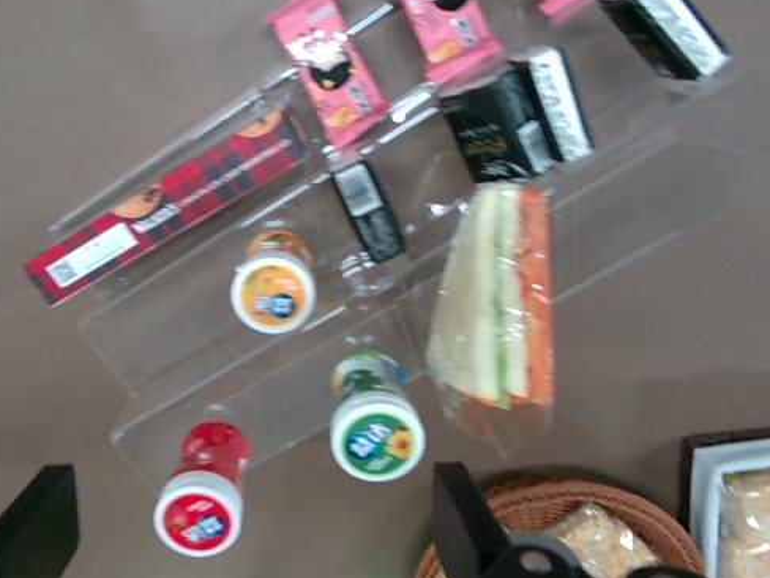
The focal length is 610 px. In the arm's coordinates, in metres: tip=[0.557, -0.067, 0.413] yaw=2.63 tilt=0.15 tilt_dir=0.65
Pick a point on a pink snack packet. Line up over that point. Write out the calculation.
Pink snack packet: at (349, 101)
Where the gripper would land: (315, 200)
Offset right in the picture ~ 0.029 m
Offset up in the picture ~ 0.085 m
Picture right, in the arm's axes = (cos(yaw), sin(yaw)) = (cos(2.63), sin(2.63)) = (-0.872, 0.490)
Picture up, in the arm's axes = (-sin(yaw), cos(yaw)) = (-0.490, -0.872)
Move = offset right * picture right + offset up * picture up = 0.029 * (-0.872, 0.490) + 0.085 * (-0.490, -0.872) = (-0.067, -0.060) m
Target = tip + move = (0.557, -0.067) + (-0.067, -0.060) = (0.490, -0.127) m
Length of the move = sqrt((-0.067)**2 + (-0.060)**2) = 0.090 m
Lined up to begin with (within 0.02 m)? 0.090 >= 0.02, so no
